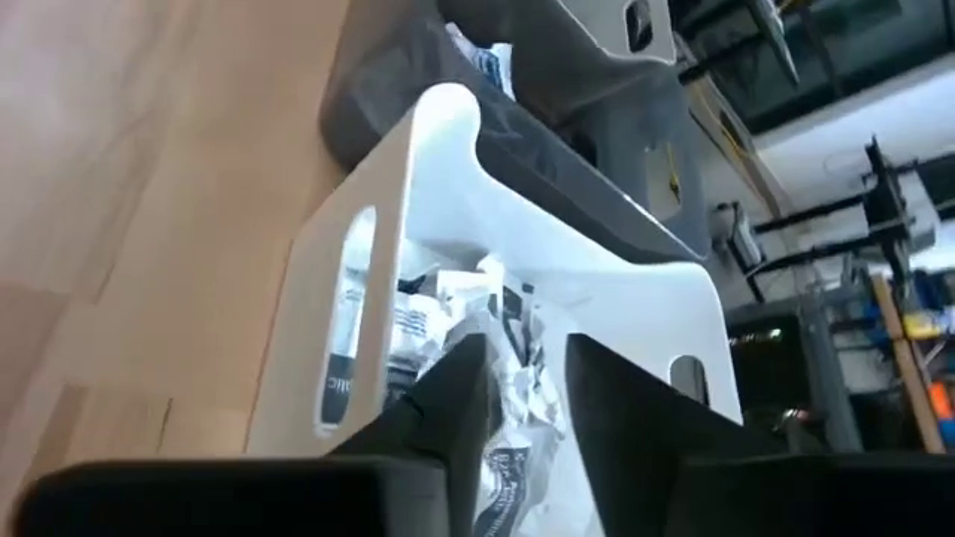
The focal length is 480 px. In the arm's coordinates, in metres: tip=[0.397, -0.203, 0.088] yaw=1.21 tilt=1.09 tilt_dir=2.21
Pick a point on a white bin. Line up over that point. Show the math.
White bin: pixel (645, 308)
Spot straight below the gripper: (323, 406)
Gap right in the image ≈ 0.147 m
Gap up in the image ≈ 0.065 m
Image right, in the arm's axes = (cos(yaw), sin(yaw)) = (cos(1.21), sin(1.21)) = (0.353, 0.936)
Image up, in the arm's axes = (-sin(yaw), cos(yaw)) = (-0.936, 0.353)
Move = gap right · image right + gap up · image up = 0.147 · (0.353, 0.936) + 0.065 · (-0.936, 0.353) = (-0.009, 0.161) m
Goal = tip + move = (0.397, -0.203) + (-0.009, 0.161) = (0.388, -0.042) m
Length of the move = √((-0.009)² + 0.161²) = 0.161 m
Lined up before moving (within 0.02 m)? 0.161 ≥ 0.02, so no
